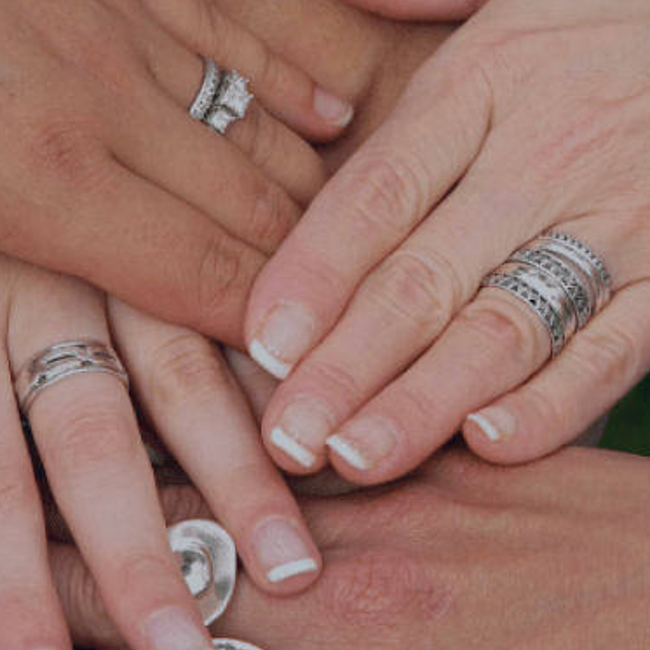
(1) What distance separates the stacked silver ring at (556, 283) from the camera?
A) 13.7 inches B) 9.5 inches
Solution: A
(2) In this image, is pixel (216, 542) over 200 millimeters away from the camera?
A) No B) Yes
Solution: B
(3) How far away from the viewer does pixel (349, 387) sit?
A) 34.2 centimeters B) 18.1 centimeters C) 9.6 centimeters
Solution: A
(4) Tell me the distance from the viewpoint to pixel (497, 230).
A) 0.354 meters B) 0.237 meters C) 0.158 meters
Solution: A
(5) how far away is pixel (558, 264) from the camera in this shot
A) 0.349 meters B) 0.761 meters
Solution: A
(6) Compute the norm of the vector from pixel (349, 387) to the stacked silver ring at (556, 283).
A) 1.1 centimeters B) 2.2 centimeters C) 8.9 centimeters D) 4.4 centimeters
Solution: D
